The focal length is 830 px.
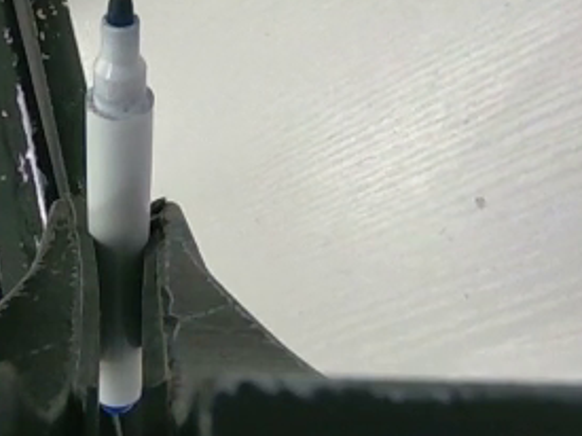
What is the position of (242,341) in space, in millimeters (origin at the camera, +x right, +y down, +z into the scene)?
(-5, 13, 87)

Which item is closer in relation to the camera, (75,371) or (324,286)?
(75,371)

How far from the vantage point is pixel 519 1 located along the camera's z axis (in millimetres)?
282

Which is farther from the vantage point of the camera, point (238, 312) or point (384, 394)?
point (238, 312)

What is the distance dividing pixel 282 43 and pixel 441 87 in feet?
0.221

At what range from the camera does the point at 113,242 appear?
0.382 ft

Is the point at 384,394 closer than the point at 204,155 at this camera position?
Yes

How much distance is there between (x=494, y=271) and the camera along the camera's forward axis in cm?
28.4

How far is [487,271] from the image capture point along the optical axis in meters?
0.284

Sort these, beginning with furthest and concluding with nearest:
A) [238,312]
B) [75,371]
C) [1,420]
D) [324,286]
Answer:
[324,286], [238,312], [75,371], [1,420]

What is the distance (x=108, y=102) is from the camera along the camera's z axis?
0.340ft

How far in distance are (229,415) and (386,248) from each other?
26.8 cm

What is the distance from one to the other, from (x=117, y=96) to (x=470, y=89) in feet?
0.674

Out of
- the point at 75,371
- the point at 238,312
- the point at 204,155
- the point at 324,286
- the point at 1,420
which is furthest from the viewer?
the point at 204,155

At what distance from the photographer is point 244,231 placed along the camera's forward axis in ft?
1.088

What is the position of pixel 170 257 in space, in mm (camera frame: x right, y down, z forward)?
(-17, 5, 113)

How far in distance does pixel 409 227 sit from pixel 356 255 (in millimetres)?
22

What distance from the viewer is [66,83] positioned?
1.280ft

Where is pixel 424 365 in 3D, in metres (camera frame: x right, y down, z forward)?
(0.042, 0.048, 0.293)

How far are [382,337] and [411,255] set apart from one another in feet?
0.100

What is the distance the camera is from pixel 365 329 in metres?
0.304

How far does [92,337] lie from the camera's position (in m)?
0.086

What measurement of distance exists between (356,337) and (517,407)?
0.271 meters
